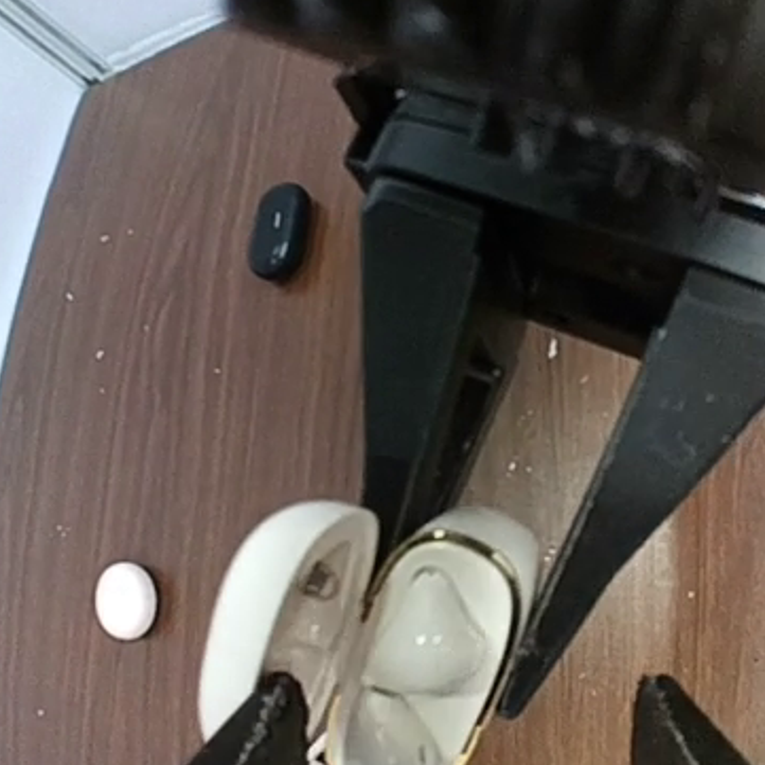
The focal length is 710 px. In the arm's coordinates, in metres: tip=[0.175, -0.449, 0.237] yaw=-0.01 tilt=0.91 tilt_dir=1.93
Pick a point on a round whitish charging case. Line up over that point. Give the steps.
Round whitish charging case: pixel (397, 657)
Spot straight below the gripper: (477, 709)
Gap right in the picture ≈ -0.010 m
Gap up in the picture ≈ 0.007 m
Picture right, in the arm's axes = (cos(yaw), sin(yaw)) = (cos(-0.01), sin(-0.01)) = (1.000, -0.010)
Picture up, in the arm's axes = (-sin(yaw), cos(yaw)) = (0.010, 1.000)
Move = gap right × picture right + gap up × picture up = -0.010 × (1.000, -0.010) + 0.007 × (0.010, 1.000) = (-0.010, 0.007) m
New position = tip + move = (0.175, -0.449) + (-0.010, 0.007) = (0.165, -0.442) m
Distance to move = √((-0.010)² + 0.007²) = 0.012 m
Lined up before moving (within 0.02 m)? 0.012 < 0.02, so yes
